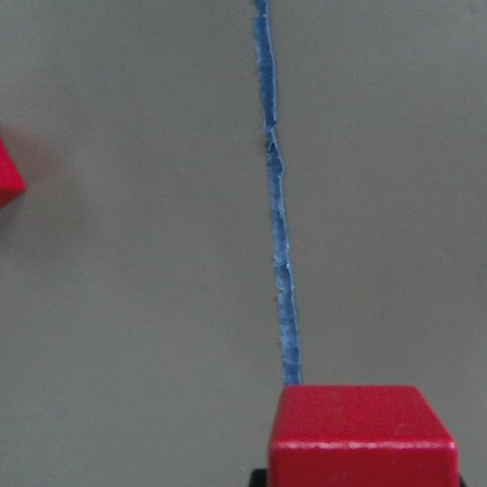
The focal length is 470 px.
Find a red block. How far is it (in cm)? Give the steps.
Location: (338, 435)
Opposite edges: (271, 436), (451, 436)
Apparent span = 451 - 271 = 180 px
True span ≈ 4.2 cm
Distance from the camera = focal length * true span / apparent span = 470 * 4.2 / 180 = 11.0 cm
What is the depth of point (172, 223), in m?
0.25
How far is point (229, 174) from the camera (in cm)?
24.6
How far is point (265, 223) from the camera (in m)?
0.24
